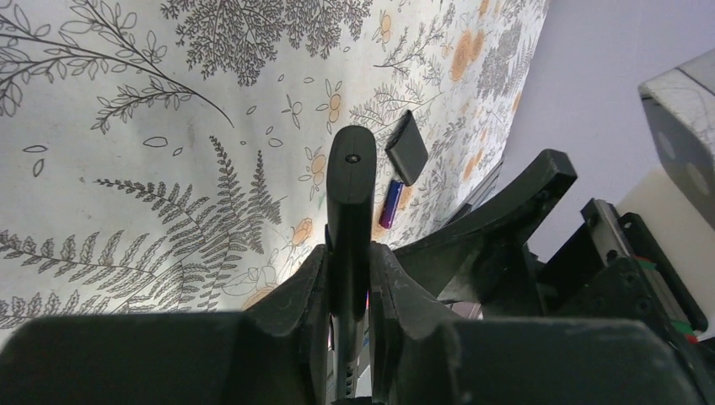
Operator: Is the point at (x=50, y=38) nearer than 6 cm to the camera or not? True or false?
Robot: false
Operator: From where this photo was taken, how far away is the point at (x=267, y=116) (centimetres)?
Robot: 16.7 cm
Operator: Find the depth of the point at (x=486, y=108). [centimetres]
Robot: 49.4 cm
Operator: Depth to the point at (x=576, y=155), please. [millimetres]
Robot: 680 mm
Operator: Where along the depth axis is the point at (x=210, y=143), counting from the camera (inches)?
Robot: 5.8 in
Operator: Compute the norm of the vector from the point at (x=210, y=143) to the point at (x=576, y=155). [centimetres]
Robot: 71.5 cm
